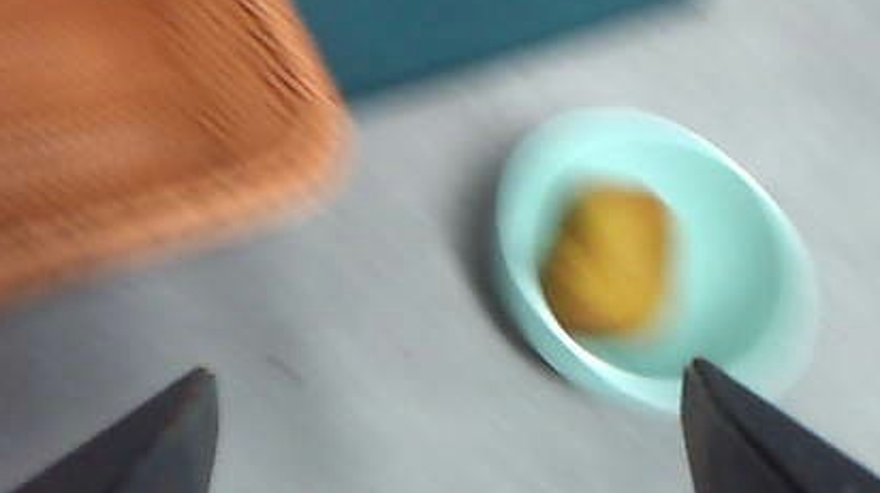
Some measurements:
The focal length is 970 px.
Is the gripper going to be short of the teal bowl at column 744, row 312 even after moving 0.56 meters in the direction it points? No
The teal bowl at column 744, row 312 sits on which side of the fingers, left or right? My answer: right.
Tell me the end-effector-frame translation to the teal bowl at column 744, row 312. Shift 0.116 meters to the right, 0.124 meters down and 0.241 meters forward.
